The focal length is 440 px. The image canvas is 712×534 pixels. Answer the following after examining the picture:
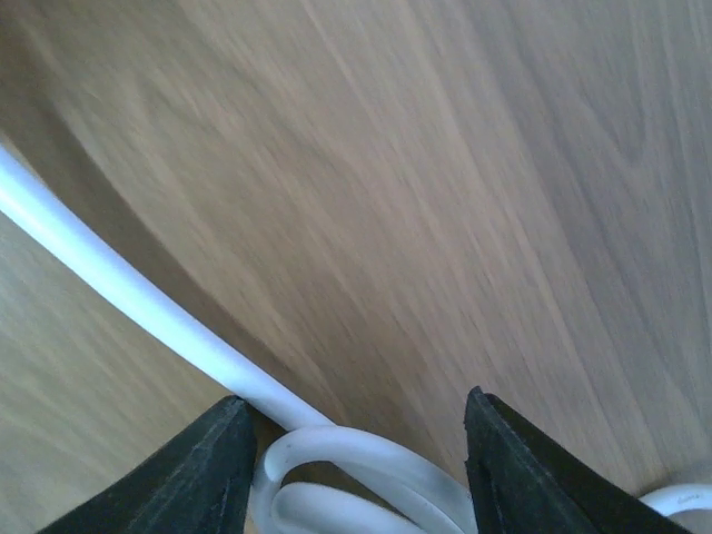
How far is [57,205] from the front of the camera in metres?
0.074

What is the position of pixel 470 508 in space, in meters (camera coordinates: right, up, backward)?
(0.025, -0.053, -0.095)

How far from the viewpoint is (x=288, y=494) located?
0.305ft

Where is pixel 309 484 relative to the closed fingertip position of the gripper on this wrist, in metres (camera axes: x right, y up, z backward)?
(-0.011, -0.015, 0.000)

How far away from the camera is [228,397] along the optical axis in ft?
0.285

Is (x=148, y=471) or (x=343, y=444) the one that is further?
(x=343, y=444)

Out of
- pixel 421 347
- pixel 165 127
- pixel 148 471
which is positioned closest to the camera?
pixel 148 471

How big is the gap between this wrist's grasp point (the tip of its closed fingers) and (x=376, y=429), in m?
0.013

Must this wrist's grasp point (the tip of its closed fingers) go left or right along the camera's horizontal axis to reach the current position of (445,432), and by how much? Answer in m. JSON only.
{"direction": "right", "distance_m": 0.022}

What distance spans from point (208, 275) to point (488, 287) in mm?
66

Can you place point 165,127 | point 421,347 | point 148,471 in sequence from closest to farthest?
point 148,471 → point 165,127 → point 421,347

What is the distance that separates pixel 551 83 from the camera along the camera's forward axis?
102mm

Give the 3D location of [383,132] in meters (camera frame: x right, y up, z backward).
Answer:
(0.005, 0.029, -0.093)

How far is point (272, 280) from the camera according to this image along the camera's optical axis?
0.305 feet

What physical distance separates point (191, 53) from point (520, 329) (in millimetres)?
98

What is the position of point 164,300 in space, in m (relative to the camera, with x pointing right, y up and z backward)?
(-0.037, -0.006, -0.083)

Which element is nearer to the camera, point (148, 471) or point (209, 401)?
point (148, 471)

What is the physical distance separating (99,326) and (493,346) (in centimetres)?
9.0

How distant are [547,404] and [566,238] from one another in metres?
0.046

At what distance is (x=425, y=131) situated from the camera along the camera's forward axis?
0.096m

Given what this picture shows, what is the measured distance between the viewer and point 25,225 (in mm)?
72

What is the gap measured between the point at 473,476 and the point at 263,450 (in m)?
0.046

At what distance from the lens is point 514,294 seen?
110mm

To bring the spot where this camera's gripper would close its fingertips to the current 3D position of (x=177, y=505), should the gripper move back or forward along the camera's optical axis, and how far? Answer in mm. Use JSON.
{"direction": "back", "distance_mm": 37}

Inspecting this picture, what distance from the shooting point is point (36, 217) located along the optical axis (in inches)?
2.81

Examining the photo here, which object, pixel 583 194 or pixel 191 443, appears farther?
pixel 583 194

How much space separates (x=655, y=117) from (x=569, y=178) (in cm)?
3.0
